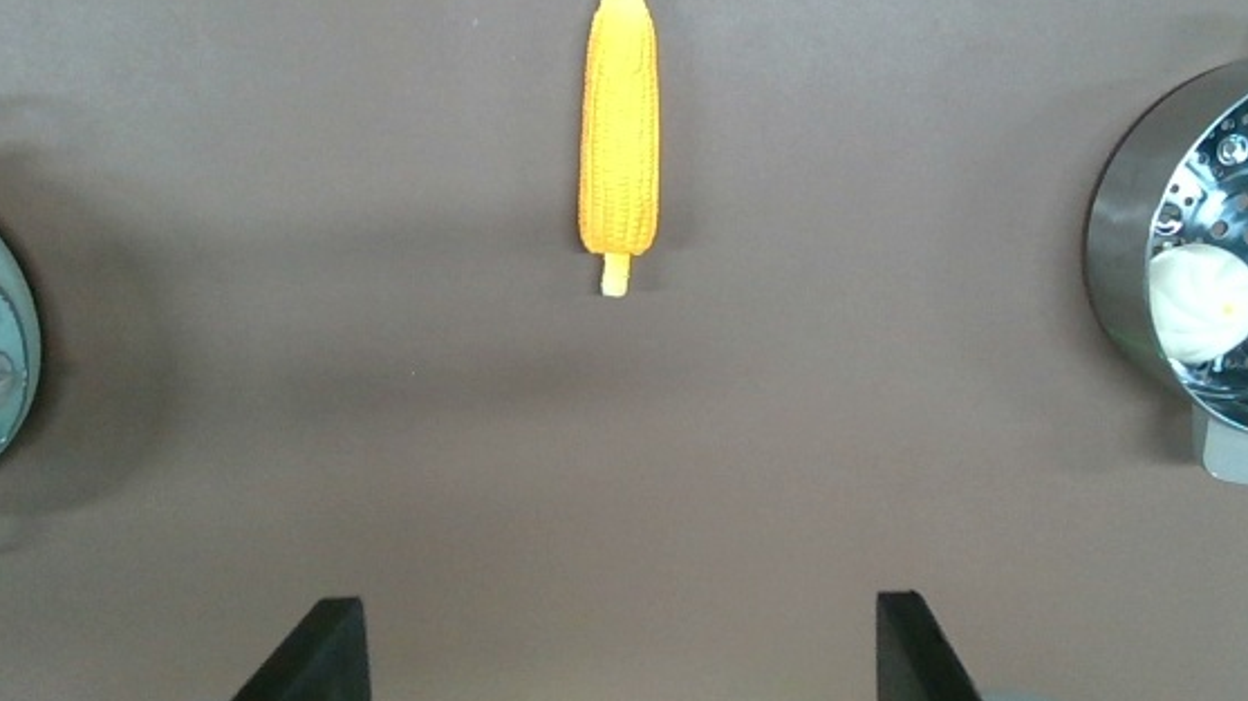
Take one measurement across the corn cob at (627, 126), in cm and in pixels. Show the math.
True size ≈ 4.8 cm
Opposite edges: (581, 126), (659, 126)
Apparent size = 659 - 581 = 78 px
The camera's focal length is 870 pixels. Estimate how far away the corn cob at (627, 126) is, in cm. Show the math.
Depth = focal length · true size / apparent size = 870 · 4.8 / 78 = 53.5 cm
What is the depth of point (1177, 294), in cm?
54.4
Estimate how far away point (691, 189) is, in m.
0.572
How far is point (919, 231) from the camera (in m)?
0.580
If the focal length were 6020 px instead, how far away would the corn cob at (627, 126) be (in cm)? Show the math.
Depth = focal length · true size / apparent size = 6020 · 4.8 / 78 = 370.5 cm
